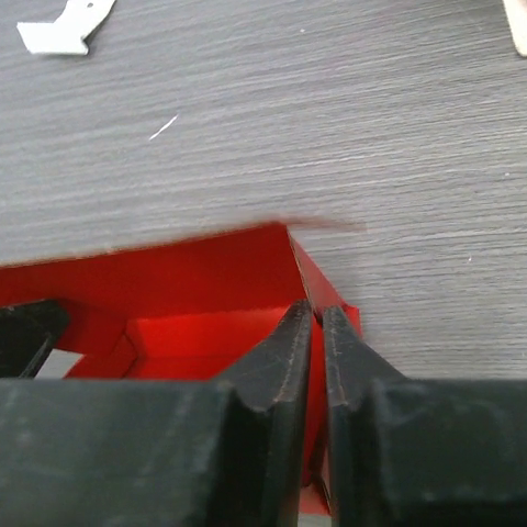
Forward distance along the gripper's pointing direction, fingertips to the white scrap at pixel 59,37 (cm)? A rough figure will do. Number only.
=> 26
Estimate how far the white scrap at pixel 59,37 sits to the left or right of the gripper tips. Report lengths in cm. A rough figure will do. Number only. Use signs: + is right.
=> -20
